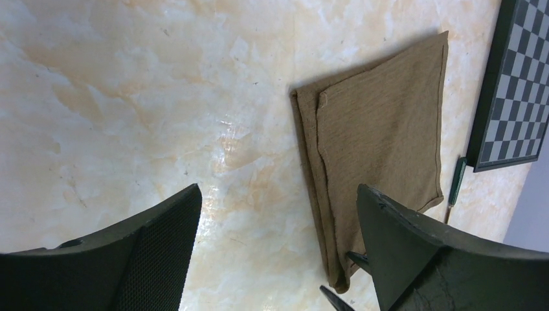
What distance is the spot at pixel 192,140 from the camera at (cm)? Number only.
20.9
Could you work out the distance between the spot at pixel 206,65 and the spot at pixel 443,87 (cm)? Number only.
32.7
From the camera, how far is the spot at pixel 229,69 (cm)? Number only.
21.3
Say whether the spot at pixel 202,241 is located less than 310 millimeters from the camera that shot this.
yes
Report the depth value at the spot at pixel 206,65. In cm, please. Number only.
20.3
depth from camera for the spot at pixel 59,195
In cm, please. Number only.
17.1
